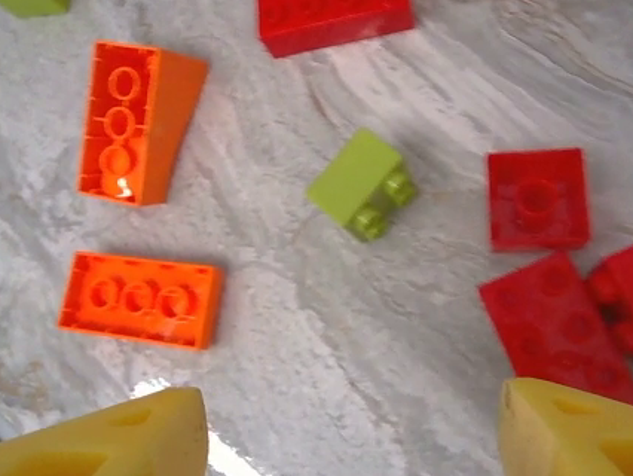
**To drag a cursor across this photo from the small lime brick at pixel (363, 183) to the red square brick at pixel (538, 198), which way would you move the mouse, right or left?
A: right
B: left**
A

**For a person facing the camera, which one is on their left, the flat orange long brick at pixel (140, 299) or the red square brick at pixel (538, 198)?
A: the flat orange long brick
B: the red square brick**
B

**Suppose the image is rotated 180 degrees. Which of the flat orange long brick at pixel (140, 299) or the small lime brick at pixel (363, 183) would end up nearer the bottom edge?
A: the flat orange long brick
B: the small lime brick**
B

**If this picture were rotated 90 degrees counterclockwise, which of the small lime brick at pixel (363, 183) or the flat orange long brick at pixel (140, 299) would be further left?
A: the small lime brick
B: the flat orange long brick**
A

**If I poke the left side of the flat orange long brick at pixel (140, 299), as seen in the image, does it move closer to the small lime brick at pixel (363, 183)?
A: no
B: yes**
B

